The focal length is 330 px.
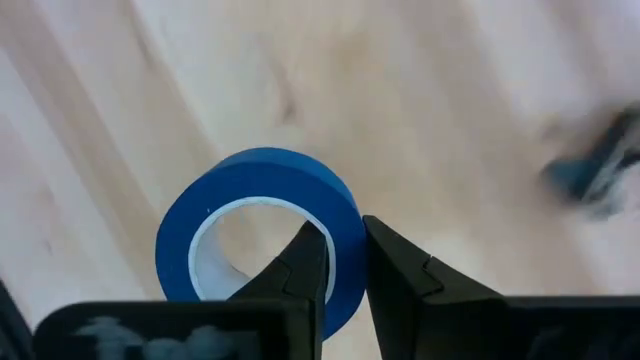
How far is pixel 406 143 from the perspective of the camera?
152 mm

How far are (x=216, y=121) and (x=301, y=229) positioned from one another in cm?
9.0

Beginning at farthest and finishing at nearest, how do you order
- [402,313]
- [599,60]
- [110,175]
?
[110,175], [599,60], [402,313]

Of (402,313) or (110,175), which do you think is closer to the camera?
(402,313)

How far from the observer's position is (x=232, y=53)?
0.155 meters

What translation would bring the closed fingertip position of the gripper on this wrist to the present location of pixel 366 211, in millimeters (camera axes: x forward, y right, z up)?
(48, 13, 2)

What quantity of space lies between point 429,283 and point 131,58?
0.169 meters

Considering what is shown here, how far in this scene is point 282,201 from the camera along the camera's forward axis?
86mm

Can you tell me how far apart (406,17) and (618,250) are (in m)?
0.145

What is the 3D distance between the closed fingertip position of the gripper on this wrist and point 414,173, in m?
0.060

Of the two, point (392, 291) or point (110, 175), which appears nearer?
point (392, 291)

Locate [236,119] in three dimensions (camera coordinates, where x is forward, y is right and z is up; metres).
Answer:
(0.158, -0.039, 0.028)

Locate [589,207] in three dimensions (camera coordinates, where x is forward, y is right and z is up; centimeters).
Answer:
(14.7, 12.4, -1.4)

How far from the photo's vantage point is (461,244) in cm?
15.5

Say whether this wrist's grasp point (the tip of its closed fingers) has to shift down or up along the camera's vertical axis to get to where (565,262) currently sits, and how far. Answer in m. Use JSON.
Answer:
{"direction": "down", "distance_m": 0.021}

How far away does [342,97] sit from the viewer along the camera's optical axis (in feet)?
0.502

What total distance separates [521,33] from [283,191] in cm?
13.4

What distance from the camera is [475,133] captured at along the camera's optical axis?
149mm

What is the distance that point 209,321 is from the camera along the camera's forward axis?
1.30 inches

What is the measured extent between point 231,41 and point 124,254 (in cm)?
12.2

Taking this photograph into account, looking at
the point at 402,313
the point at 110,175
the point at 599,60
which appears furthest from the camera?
the point at 110,175

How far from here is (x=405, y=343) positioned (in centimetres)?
6.8

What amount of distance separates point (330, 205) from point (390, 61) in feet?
0.303

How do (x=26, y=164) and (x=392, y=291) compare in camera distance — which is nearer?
(x=392, y=291)

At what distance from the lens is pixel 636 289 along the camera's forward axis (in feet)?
0.490

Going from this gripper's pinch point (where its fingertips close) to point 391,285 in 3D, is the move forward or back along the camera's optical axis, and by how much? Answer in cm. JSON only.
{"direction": "back", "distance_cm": 3.4}

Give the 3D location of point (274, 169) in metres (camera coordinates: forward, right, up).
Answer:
(0.085, -0.011, 0.002)
